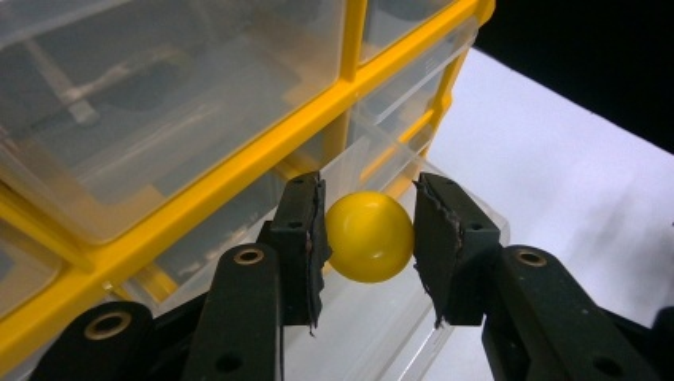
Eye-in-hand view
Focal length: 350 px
### When you look at this picture and think about how far things are from the camera, which would you say is nearer, the surface at <374, 113> or the yellow ball at pixel <369, 237>?
the yellow ball at pixel <369, 237>

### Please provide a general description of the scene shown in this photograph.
A black two-fingered gripper is holding a smooth yellow ball. Beneath and behind it is a storage unit with a yellow frame and clear plastic drawers, one of which is pulled out. The unit stands on a pale surface, and the upper right corner of the view is dark.

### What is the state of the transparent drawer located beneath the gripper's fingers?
Pulled open

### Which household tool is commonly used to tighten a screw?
A screwdriver

### Okay, how far behind the surface at <375, 232> does the surface at <480, 162> sit? A rough figure will do.
13 in

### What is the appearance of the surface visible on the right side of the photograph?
A plain, pale white surface

